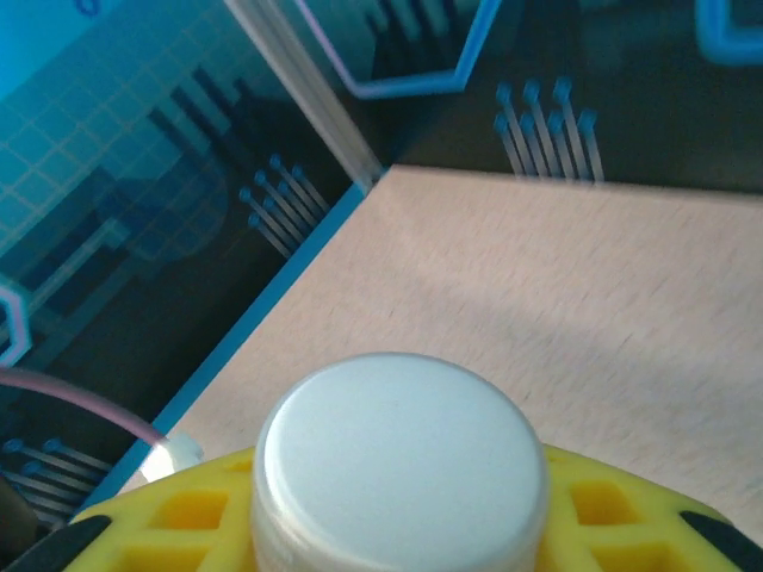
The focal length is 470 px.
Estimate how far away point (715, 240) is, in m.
0.427
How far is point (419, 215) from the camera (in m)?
0.683
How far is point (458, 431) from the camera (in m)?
0.065
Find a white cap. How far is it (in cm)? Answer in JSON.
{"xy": [398, 464], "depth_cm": 6.0}
